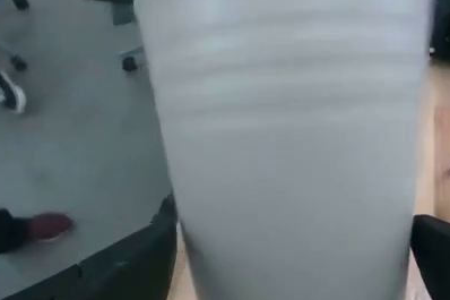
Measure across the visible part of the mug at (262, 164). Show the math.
Physical span ≈ 6.7 cm
Opposite edges: (167, 164), (416, 164)
Span in pixels = 416 − 167 = 249 px
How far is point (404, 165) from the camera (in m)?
0.09
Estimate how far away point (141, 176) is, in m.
1.41
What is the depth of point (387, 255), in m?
0.10
